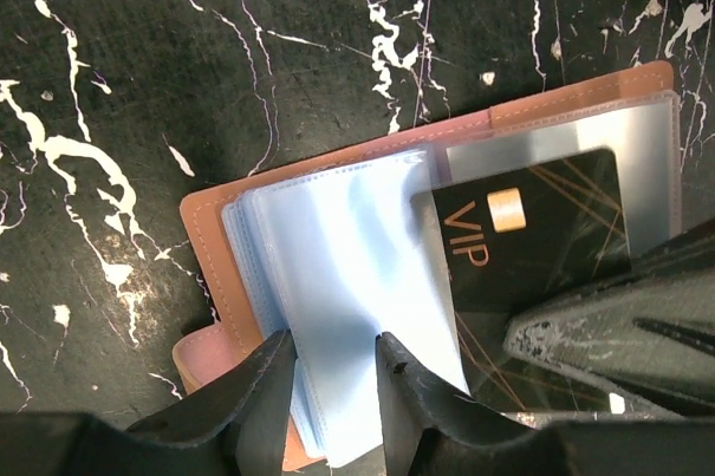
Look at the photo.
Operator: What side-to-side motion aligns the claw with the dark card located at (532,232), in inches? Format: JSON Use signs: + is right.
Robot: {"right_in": 2.2}
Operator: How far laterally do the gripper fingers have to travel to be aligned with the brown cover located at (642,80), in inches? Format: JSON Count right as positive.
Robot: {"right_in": 4.1}
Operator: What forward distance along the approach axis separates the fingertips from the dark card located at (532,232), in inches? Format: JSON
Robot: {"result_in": 0.5}
